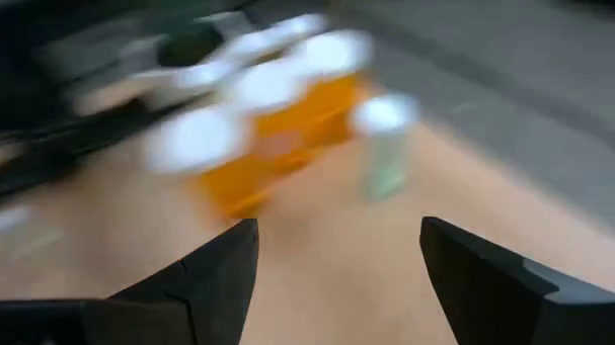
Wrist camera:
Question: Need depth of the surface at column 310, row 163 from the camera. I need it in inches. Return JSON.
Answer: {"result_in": 9.1}

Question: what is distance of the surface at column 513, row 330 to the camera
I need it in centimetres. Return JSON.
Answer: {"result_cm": 6.3}

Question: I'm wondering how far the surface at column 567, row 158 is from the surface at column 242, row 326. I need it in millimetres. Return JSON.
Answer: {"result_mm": 1692}

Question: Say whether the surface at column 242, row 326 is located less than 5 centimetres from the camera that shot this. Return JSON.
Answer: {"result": false}

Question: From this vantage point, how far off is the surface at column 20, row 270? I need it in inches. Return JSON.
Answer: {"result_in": 9.1}

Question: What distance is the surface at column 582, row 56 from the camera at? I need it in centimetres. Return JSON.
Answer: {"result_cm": 175.6}

